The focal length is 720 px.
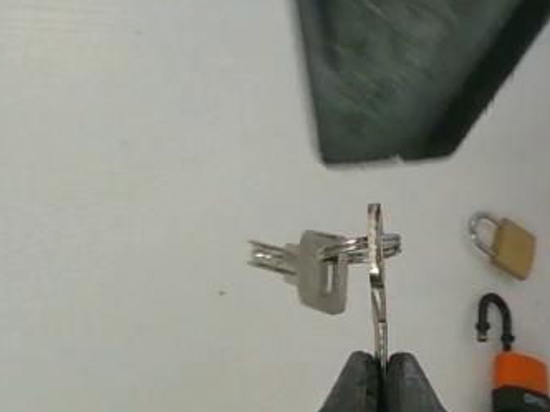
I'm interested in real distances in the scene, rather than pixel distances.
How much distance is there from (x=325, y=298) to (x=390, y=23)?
0.063 meters

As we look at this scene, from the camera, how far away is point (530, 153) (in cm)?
54.5

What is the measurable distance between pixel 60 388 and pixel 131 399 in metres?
0.034

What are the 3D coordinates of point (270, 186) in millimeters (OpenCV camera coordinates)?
(-1, -11, 431)

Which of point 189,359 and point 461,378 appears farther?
point 461,378

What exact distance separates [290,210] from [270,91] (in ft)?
0.247

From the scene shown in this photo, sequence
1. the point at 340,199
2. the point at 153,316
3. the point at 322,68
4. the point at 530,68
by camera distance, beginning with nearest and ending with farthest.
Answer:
1. the point at 322,68
2. the point at 153,316
3. the point at 340,199
4. the point at 530,68

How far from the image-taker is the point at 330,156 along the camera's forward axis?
0.101 m

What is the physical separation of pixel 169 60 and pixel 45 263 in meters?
0.136

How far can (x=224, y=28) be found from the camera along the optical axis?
44.6cm

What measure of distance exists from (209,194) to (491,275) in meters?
0.213

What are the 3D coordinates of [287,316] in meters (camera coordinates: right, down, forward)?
(0.008, 0.064, 0.412)

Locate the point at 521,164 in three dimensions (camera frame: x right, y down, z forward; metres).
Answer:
(0.190, -0.033, 0.536)

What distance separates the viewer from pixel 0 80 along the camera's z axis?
0.380 m

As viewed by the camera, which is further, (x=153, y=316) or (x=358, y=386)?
(x=153, y=316)

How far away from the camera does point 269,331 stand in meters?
0.404

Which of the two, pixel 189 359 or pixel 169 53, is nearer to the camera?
pixel 189 359

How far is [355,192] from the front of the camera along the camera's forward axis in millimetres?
458

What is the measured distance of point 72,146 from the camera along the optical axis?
0.385 metres

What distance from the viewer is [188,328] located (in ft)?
1.260

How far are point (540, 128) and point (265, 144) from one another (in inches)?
9.85

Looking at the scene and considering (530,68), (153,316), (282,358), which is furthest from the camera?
(530,68)

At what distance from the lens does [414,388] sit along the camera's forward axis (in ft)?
0.379
